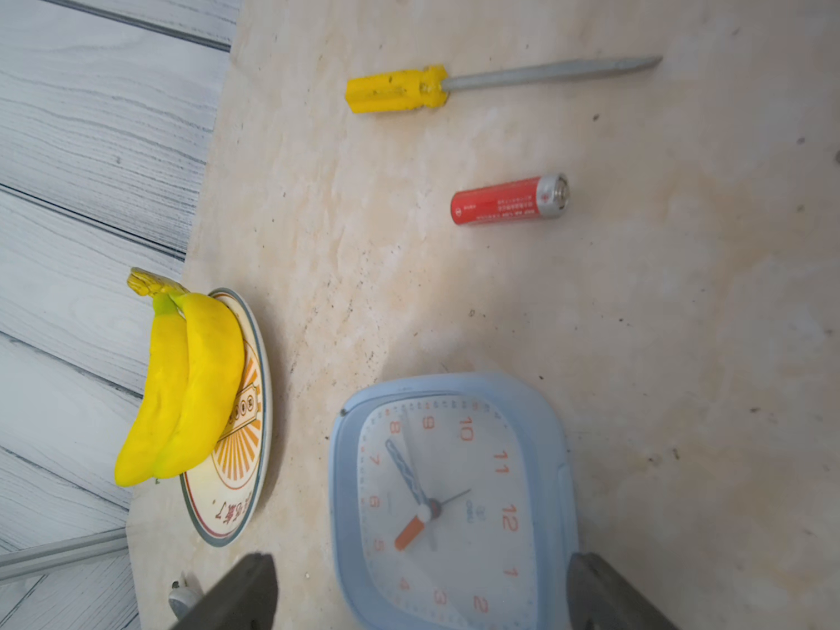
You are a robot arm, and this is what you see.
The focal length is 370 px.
Query: How far must the end effector move forward until its tips are level with the red battery at x=535, y=198? Measure in centimetres.
Result: 7.7
Query: Which way should you move, and how far in each direction, so you point directly at the yellow-handled screwdriver at x=398, y=91? Measure in centimetres. Positive means right and up.
Result: (-0.5, 11.2)
Query: Is the round plate at x=224, y=482 at a distance of less than 20 cm from the tips of the gripper fingers?
Result: no
Query: On which side, left or right, of the fingers is the red battery at x=535, y=198?
Result: right
Query: How far should the end effector advance along its axis to be level with the yellow-handled screwdriver at x=398, y=91? Measure in centimetres.
Result: 15.0
